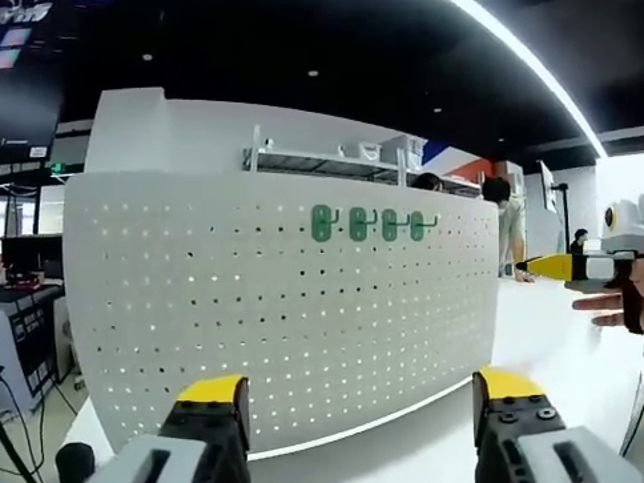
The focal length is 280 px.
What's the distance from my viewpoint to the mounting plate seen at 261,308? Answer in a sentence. Seen from the camera, the mounting plate seen at 261,308 lies at a depth of 0.310 m.
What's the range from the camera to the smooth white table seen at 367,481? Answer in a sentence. The smooth white table seen at 367,481 sits 0.247 m from the camera.
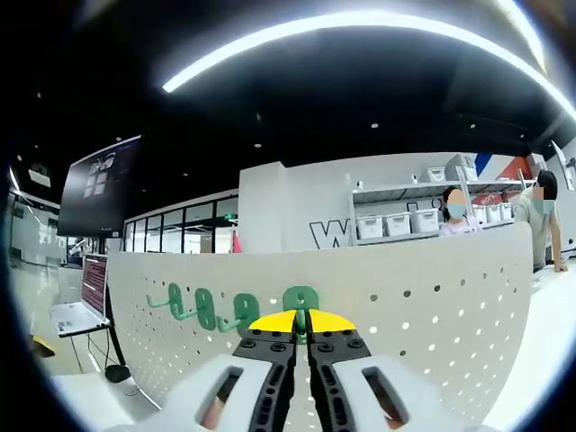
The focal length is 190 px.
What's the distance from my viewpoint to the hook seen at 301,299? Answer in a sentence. Seen from the camera, the hook seen at 301,299 lies at a depth of 0.124 m.
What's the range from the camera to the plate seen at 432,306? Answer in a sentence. The plate seen at 432,306 sits 0.108 m from the camera.
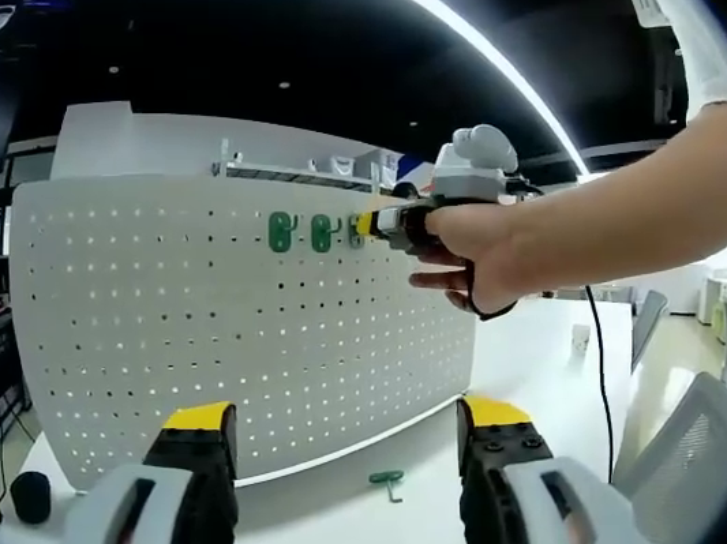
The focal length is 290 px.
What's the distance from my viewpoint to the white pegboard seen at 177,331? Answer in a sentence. Seen from the camera, the white pegboard seen at 177,331 lies at a depth of 0.237 m.
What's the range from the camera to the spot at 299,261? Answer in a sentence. The spot at 299,261 sits 0.316 m from the camera.
